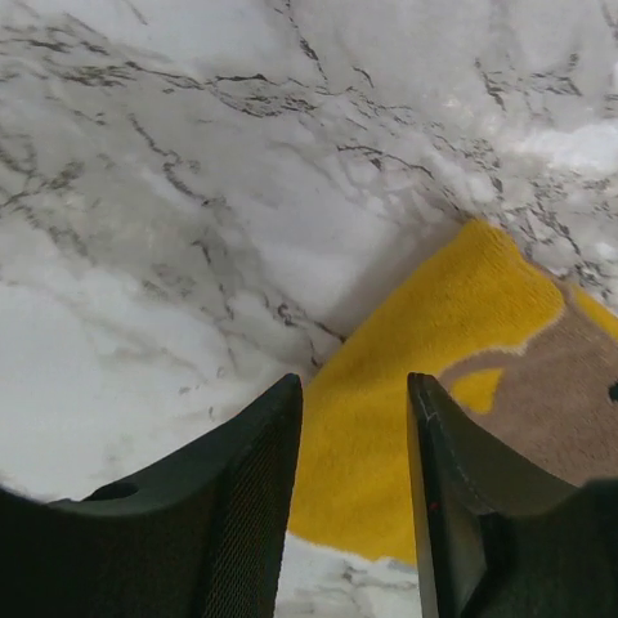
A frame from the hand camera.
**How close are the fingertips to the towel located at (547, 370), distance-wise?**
2.9 inches

